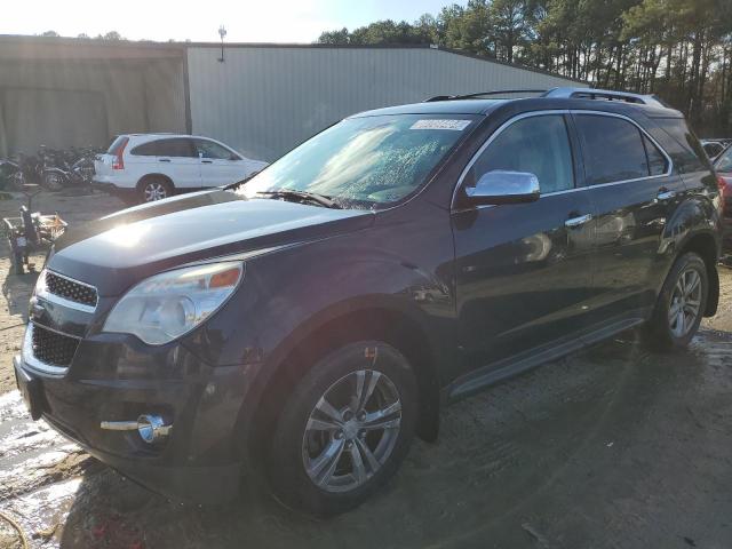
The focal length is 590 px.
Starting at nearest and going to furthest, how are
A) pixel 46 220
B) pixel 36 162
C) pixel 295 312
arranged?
1. pixel 295 312
2. pixel 46 220
3. pixel 36 162

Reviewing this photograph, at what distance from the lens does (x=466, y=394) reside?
299 centimetres

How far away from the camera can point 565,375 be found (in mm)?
4285

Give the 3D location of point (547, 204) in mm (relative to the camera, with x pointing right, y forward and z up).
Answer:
(1007, 3301, 391)

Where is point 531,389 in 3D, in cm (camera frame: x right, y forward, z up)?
(113, 405, -78)

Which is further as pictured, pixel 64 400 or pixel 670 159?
pixel 670 159

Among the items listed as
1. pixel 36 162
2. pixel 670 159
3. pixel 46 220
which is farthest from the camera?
pixel 36 162

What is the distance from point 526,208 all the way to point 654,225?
137 centimetres

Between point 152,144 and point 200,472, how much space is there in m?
12.4

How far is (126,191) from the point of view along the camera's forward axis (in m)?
13.1

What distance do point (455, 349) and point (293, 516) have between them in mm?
1071

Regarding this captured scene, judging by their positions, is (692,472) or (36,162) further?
(36,162)

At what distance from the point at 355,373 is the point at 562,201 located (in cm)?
166

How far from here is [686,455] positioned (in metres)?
3.21

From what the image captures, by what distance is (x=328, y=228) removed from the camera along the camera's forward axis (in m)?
2.54

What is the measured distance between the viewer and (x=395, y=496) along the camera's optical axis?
285cm

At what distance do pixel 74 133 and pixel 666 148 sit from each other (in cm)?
2884

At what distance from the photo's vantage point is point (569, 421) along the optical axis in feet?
11.8

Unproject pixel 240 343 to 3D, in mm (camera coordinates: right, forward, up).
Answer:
(-453, 2152, -251)

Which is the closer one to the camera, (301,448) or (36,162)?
(301,448)

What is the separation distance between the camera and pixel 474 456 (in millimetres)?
3197

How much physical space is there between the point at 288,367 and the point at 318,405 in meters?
0.22

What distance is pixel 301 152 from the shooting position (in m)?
3.88
